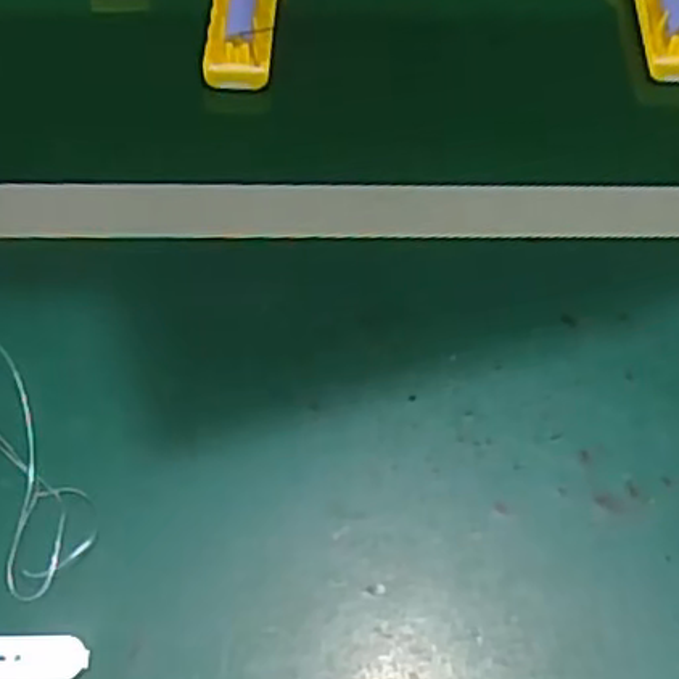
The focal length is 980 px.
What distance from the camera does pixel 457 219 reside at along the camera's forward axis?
55.9cm

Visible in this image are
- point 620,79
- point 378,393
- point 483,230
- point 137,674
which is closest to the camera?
point 137,674

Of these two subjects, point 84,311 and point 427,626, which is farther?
point 84,311

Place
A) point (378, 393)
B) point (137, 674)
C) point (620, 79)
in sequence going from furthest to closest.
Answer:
point (620, 79)
point (378, 393)
point (137, 674)

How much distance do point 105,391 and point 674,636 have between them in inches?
11.53

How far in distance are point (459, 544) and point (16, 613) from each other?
0.202 metres

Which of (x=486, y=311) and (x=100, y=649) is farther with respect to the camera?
(x=486, y=311)

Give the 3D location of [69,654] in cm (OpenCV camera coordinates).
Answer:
(-11.7, 13.6, 41.3)

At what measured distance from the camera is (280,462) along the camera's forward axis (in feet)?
1.549

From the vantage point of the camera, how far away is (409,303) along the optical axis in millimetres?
526

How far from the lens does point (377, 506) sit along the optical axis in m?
0.460

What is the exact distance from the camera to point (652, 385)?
50.6 centimetres

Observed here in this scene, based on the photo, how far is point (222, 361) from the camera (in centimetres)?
50.4

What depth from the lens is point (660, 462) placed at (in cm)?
47.8

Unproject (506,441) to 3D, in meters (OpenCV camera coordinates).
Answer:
(0.082, 0.050, 0.481)

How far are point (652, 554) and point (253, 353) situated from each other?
8.55 inches

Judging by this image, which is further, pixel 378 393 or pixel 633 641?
pixel 378 393

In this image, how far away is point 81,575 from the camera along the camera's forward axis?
436 millimetres

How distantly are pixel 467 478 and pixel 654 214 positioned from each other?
20.5cm

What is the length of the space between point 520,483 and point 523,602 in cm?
5.9

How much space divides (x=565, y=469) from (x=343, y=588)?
12.4 cm

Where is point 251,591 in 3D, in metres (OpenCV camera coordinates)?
(-0.040, 0.114, 0.434)

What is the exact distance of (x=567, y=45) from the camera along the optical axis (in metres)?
0.745
